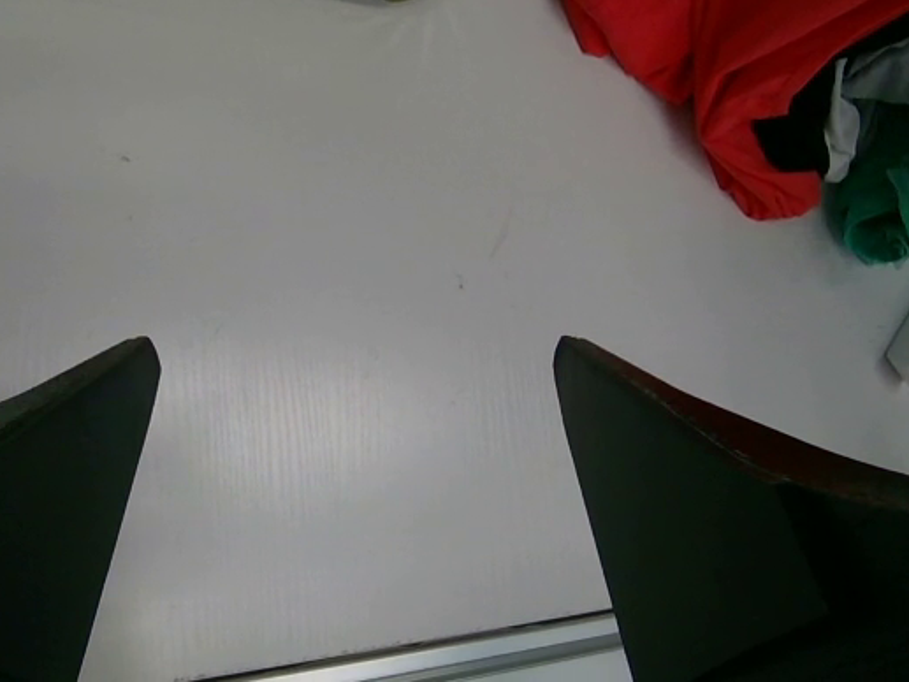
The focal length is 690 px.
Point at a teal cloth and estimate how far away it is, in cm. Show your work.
Location: (874, 206)
Edge pixels: (872, 102), (872, 262)
Size in the image = 262 - 102 = 160 px
Actual size ≈ 13.2 cm
Depth = focal length * actual size / size in the image = 690 * 13.2 / 160 = 56.9 cm
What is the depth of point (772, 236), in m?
0.559
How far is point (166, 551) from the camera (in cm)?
34.1
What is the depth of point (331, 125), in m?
0.426
